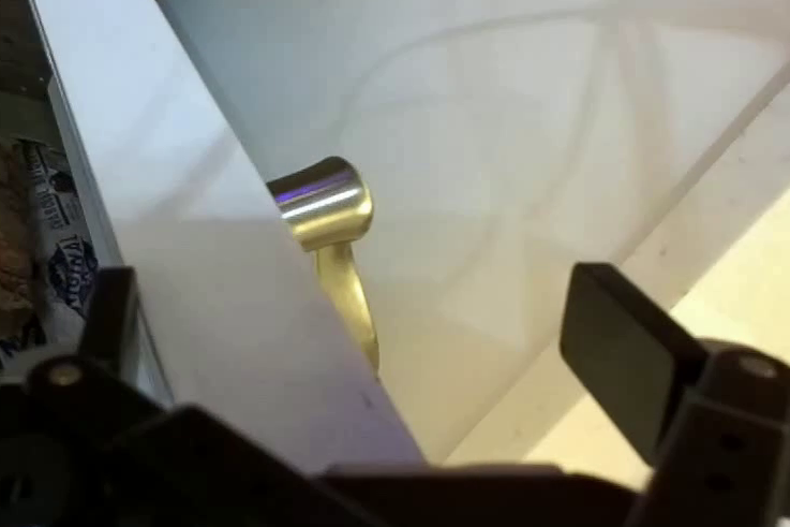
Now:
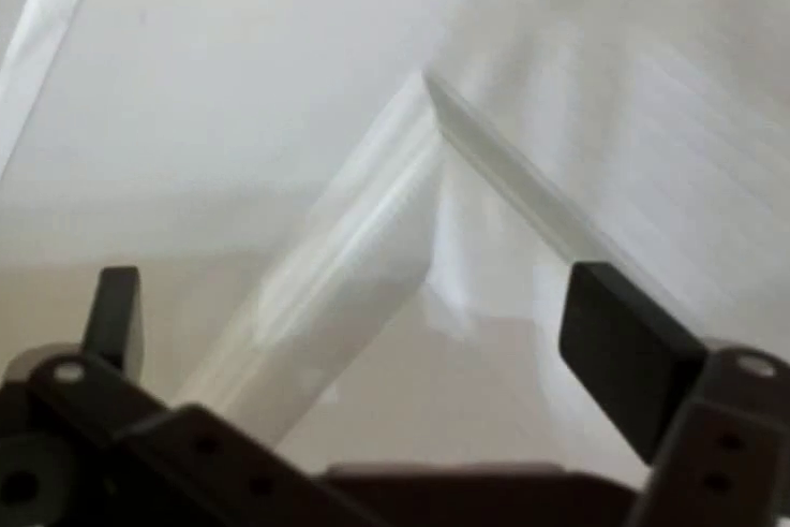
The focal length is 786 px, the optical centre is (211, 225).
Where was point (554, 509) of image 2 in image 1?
on the gripper
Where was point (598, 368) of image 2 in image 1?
on the gripper
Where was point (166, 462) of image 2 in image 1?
on the gripper
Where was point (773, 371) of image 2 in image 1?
on the gripper
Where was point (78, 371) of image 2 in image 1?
on the gripper
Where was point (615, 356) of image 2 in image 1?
on the gripper
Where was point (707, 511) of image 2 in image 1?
on the gripper
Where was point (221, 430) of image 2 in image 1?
on the gripper
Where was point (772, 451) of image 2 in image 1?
on the gripper
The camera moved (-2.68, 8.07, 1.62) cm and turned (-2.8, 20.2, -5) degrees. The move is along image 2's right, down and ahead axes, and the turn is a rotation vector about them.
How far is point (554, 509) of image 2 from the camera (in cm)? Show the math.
Same point in image 1: it moves with the camera, so can't triangulate
Depth ≈ 9.1 cm
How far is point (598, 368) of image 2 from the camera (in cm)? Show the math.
Same point in image 1: it moves with the camera, so can't triangulate
Depth ≈ 14.8 cm
